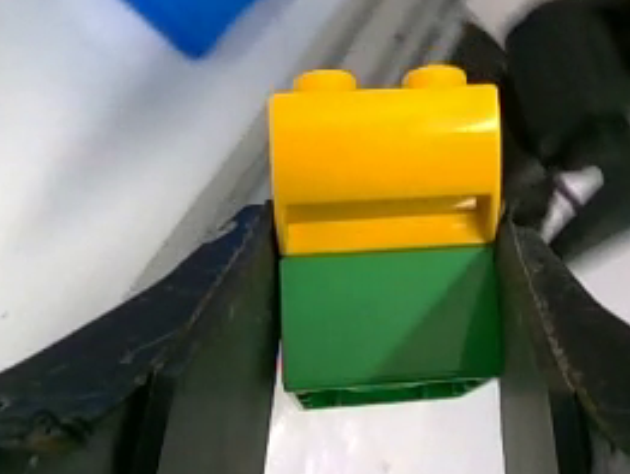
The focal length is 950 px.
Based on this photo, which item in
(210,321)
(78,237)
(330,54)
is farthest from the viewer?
(330,54)

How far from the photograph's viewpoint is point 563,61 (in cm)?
44.5

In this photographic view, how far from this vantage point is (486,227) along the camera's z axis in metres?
0.136

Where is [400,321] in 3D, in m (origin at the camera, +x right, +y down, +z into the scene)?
(0.012, 0.012, 0.137)

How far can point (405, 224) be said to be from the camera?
0.449 feet

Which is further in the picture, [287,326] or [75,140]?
[75,140]

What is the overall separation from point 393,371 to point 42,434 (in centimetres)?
7.5

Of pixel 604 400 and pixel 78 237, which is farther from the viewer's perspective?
pixel 78 237

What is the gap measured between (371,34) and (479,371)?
452 mm

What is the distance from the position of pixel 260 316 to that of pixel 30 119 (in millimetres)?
315

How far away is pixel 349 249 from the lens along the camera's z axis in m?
0.137

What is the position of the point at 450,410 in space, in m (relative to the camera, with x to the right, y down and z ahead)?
(0.071, 0.089, 0.496)

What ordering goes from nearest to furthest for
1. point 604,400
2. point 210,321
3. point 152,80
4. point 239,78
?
point 604,400, point 210,321, point 152,80, point 239,78

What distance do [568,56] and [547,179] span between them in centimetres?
7.9

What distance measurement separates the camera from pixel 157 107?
45.4cm

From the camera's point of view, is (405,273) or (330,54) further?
(330,54)

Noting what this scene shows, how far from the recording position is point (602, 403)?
0.076 metres

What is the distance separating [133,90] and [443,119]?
0.340 m

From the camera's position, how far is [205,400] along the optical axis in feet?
0.312

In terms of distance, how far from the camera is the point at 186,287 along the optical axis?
113mm

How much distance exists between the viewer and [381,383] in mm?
138

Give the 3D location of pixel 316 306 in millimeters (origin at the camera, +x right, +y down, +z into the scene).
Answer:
(0, 10, 137)

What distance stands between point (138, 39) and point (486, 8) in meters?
0.272
